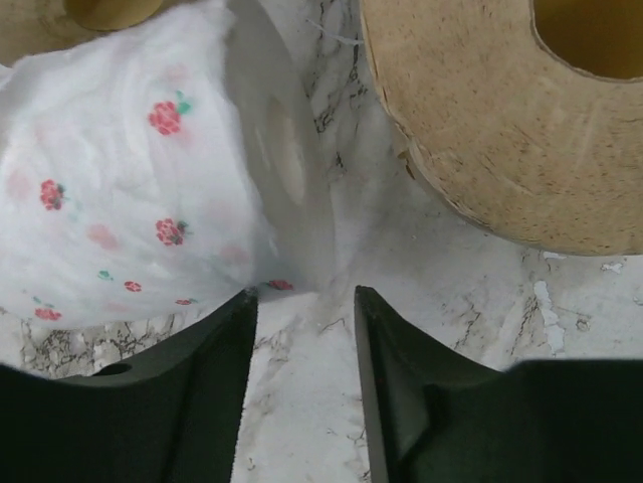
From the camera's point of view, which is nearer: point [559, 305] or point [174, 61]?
point [174, 61]
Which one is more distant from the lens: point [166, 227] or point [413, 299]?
point [413, 299]
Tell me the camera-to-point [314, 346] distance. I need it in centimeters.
21.9 cm
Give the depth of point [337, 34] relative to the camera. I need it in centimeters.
18.9 cm
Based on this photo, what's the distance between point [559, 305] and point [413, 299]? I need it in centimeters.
6.9 cm
